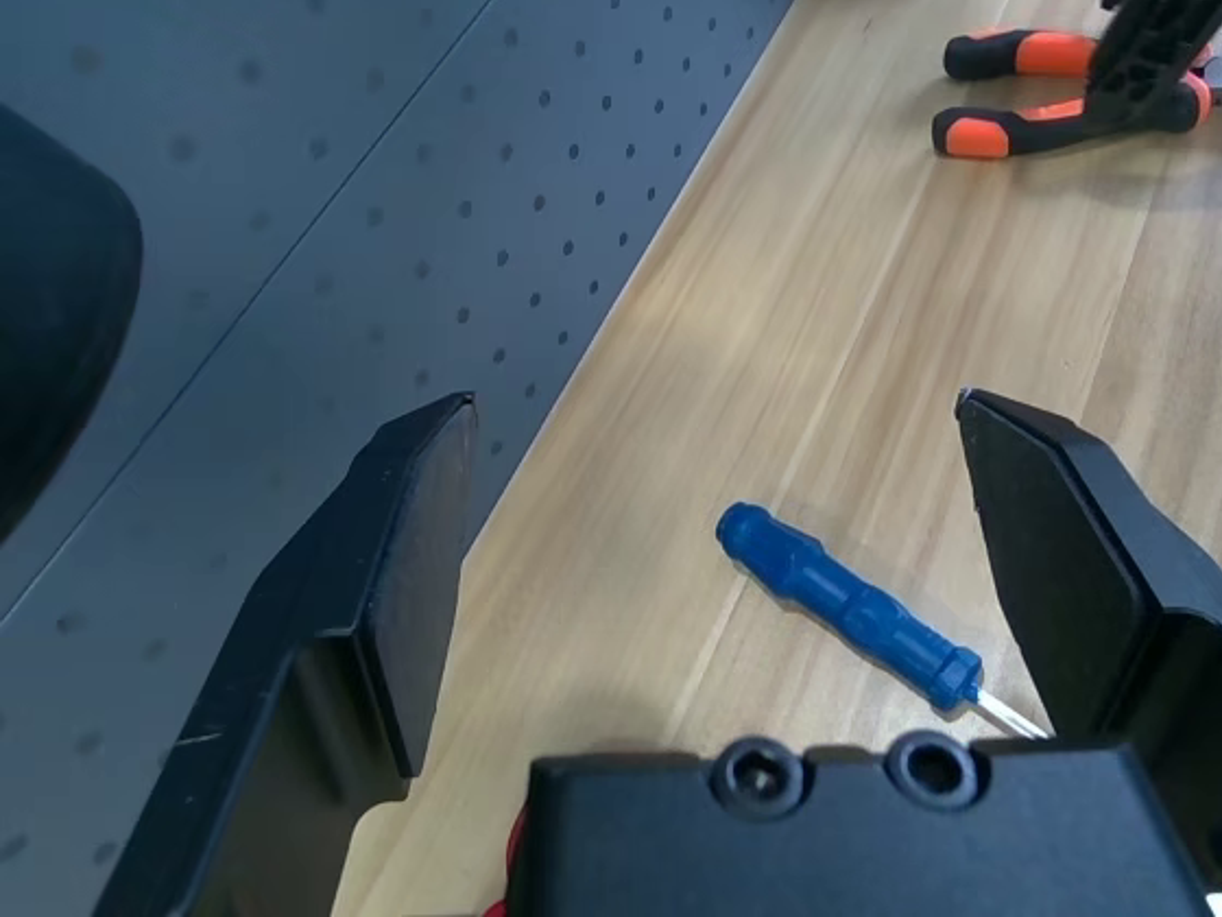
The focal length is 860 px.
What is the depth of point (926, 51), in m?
0.375
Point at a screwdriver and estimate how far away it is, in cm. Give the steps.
Pixel: (793, 566)
Edges: (864, 656), (900, 604)
Size in pixels = √((900 - 864)² + (656 - 604)²) = 63 px
Actual size ≈ 1.8 cm
Depth = focal length × actual size / size in pixels = 860 × 1.8 / 63 = 24.6 cm
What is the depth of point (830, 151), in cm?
35.6
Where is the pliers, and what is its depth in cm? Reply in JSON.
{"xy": [967, 132], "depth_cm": 33.0}
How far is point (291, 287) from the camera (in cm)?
21.1
